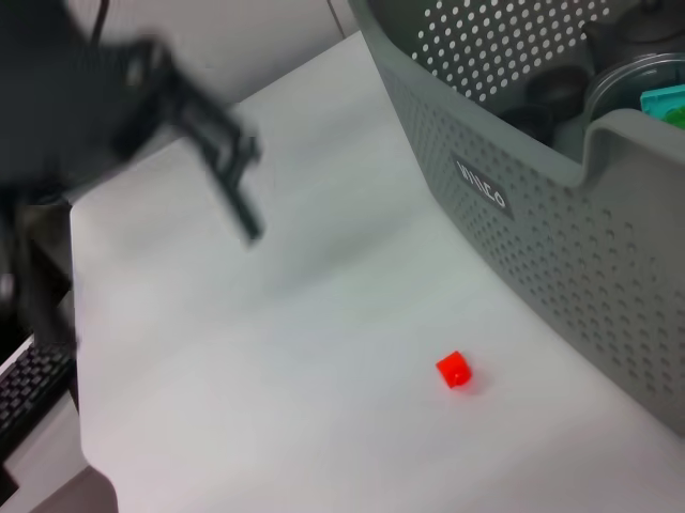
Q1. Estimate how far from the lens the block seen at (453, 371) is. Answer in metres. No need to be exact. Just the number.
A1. 0.36

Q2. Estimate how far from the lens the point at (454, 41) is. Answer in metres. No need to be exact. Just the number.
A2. 0.47

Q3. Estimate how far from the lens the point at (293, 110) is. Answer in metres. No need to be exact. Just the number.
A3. 0.69

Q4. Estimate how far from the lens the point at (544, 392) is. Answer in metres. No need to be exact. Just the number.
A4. 0.35

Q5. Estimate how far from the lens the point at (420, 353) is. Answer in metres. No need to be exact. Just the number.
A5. 0.40

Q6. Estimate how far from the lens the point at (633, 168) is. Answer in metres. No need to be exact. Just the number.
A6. 0.19

